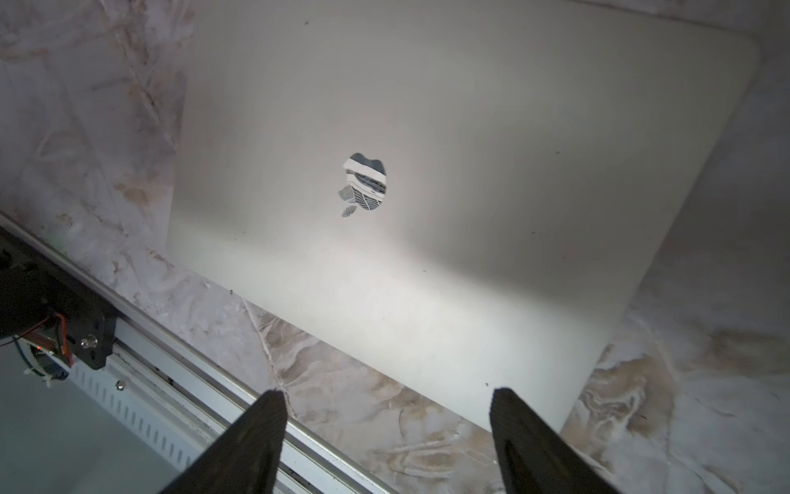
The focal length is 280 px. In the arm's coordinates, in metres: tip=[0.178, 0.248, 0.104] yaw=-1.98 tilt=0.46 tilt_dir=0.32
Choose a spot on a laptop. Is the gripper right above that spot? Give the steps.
Laptop: at (440, 163)
Going straight down, the gripper lands at: (434, 312)
Error right in the image ≈ 0.001 m
Error up in the image ≈ 0.088 m
Image right, in the arm's axes = (cos(yaw), sin(yaw)) = (cos(-1.98), sin(-1.98)) = (-0.398, -0.917)
Image up, in the arm's axes = (-sin(yaw), cos(yaw)) = (0.917, -0.398)
Move = error right · image right + error up · image up = 0.001 · (-0.398, -0.917) + 0.088 · (0.917, -0.398) = (0.080, -0.036) m
Goal = tip + move = (0.178, 0.248) + (0.080, -0.036) = (0.258, 0.212) m
Distance to move = √(0.080² + (-0.036)²) = 0.088 m
Lined up (within 0.02 m)? 0.088 ≥ 0.02, so no
